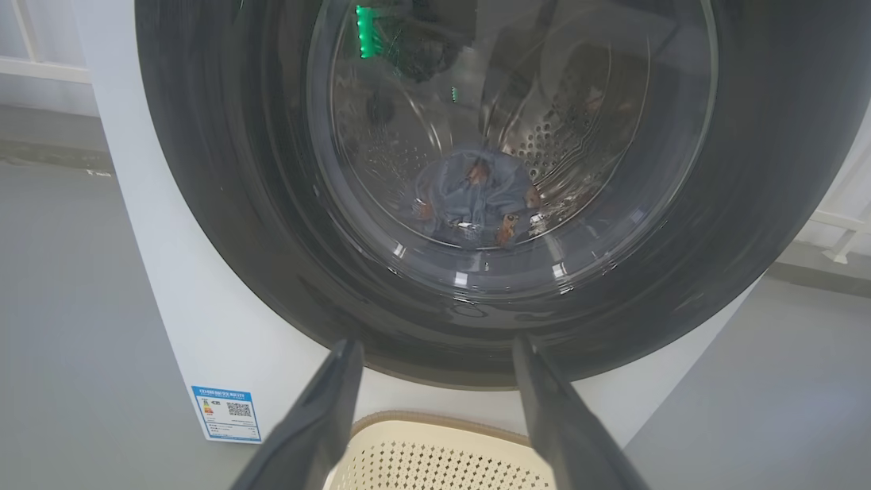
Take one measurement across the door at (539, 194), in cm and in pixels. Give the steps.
Physical size: about 46.7 cm
Opposite edges: (183, 194), (824, 194)
Apparent size = 824 - 183 = 641 px
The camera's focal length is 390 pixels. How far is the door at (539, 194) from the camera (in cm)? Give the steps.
Depth = focal length * physical size / apparent size = 390 * 46.7 / 641 = 28.4 cm
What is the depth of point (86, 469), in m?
0.46
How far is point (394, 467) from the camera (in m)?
0.49
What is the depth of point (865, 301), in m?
1.14
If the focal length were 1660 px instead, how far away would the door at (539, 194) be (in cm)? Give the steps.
Depth = focal length * physical size / apparent size = 1660 * 46.7 / 641 = 120.9 cm
